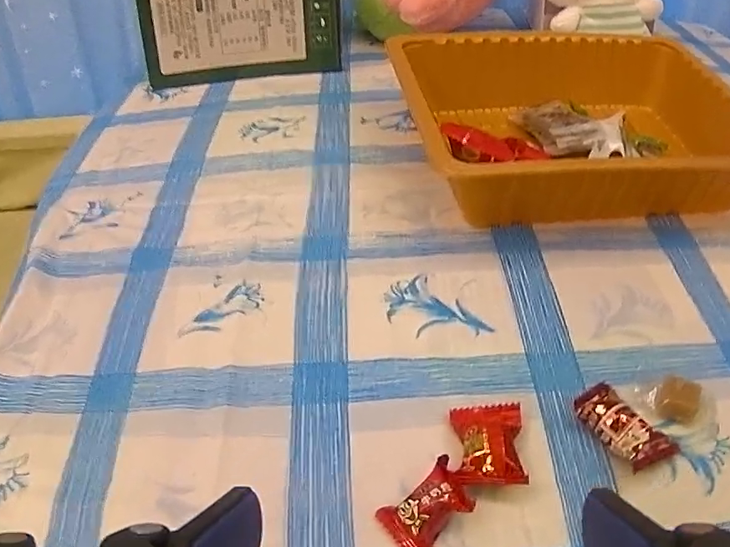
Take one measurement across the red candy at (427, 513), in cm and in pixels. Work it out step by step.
Physical size: about 3.6 cm
Edges: (395, 541), (461, 485)
Size in pixels = sqrt((461 - 395)^2 + (541 - 485)^2) = 87 px
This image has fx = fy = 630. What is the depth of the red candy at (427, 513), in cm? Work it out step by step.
Depth = focal length * physical size / size in pixels = 630 * 3.6 / 87 = 26.1 cm
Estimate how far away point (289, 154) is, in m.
0.460
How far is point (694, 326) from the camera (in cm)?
34.4
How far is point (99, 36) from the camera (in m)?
0.937
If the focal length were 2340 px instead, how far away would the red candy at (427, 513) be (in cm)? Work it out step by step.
Depth = focal length * physical size / size in pixels = 2340 * 3.6 / 87 = 96.8 cm
